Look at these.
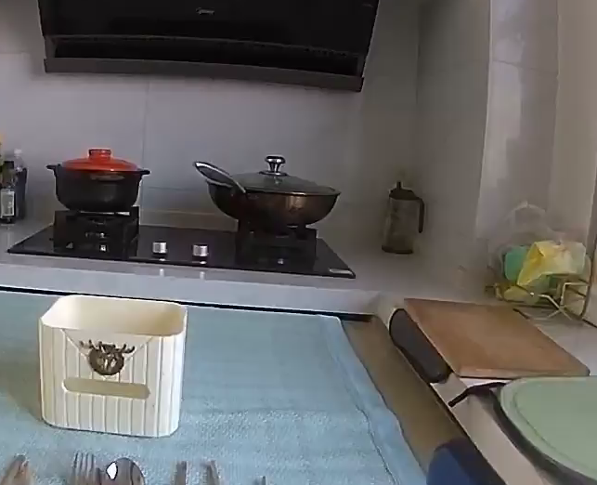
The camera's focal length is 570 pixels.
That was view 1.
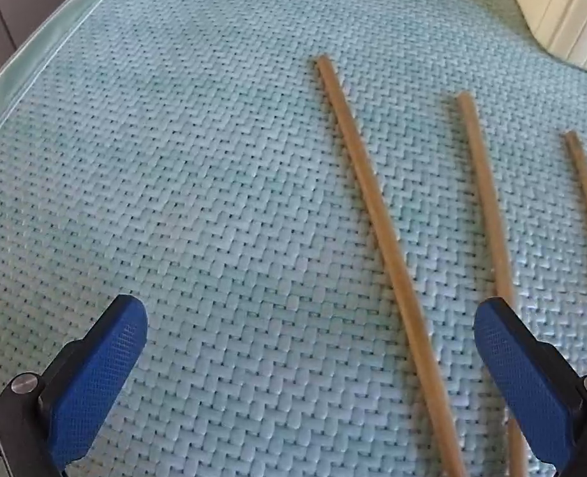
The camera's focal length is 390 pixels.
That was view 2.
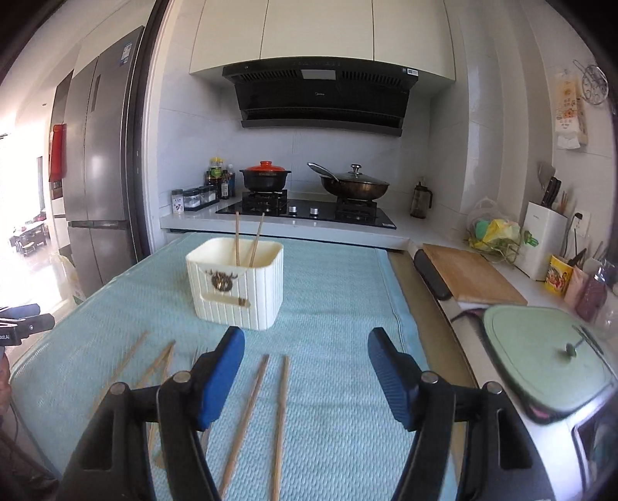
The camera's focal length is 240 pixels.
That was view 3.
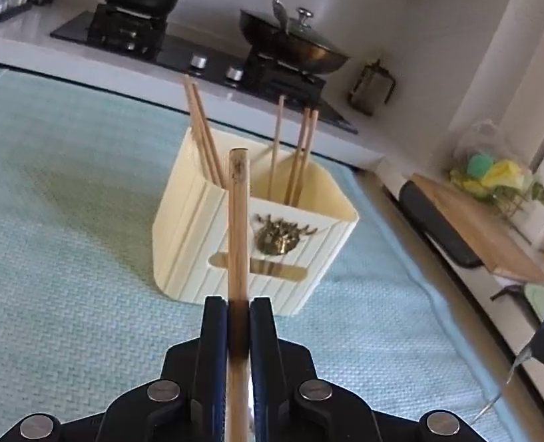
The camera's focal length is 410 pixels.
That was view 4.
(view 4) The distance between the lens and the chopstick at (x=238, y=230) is 0.14 m.
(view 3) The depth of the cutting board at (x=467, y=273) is 0.49 m.
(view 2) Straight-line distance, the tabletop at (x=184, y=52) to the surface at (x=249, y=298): 0.14 m.
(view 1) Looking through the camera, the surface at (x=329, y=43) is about 1.46 m away.
